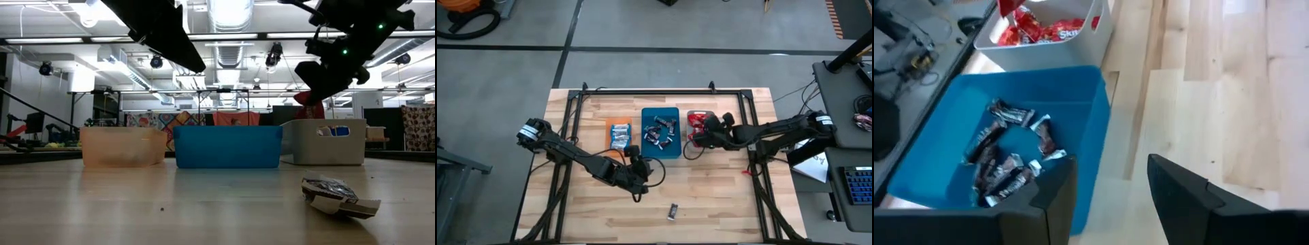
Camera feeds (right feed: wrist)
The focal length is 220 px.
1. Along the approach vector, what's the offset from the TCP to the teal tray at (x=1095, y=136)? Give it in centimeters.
12.3cm along the approach axis.
